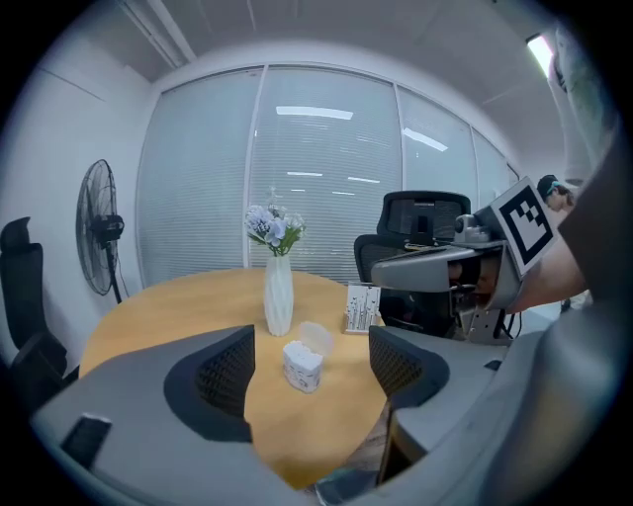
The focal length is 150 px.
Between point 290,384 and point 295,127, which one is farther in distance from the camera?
point 295,127

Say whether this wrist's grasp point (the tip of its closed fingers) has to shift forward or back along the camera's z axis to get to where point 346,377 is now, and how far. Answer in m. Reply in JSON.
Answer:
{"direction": "forward", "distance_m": 0.130}

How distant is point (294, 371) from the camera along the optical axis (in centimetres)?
20.4

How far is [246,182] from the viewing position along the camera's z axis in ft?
2.820

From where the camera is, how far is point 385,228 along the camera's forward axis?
520 millimetres

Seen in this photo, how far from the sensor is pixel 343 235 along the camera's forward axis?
0.987 metres

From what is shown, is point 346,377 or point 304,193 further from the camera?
point 304,193

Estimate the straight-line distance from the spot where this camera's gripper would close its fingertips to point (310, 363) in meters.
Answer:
0.151

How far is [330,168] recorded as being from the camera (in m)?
0.904

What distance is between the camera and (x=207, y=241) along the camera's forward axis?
898 millimetres

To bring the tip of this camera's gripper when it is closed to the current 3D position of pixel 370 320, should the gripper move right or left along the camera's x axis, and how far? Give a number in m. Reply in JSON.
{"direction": "right", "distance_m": 0.138}

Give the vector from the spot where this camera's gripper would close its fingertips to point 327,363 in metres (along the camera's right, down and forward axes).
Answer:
(0.016, 0.184, 0.166)

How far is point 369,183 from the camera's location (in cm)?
94.0

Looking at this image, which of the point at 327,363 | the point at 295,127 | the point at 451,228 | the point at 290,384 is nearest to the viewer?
the point at 290,384

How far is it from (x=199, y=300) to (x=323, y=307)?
47.4 cm

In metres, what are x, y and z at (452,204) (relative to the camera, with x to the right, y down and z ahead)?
(0.368, -0.132, 0.310)

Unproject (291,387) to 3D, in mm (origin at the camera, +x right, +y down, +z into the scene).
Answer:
(-45, 244, 212)

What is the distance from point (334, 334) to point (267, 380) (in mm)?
207

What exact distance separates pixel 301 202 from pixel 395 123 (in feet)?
3.253

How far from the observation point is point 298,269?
3.300ft

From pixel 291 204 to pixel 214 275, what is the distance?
25.13 inches

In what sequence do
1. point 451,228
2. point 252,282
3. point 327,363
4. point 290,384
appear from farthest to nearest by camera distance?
point 252,282, point 451,228, point 327,363, point 290,384

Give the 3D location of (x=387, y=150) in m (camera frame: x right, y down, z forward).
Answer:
(0.517, -0.748, 0.905)

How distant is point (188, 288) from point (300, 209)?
76.1cm

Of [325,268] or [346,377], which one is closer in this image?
[346,377]

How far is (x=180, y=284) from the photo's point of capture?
1.898ft

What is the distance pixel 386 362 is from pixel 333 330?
0.358 metres
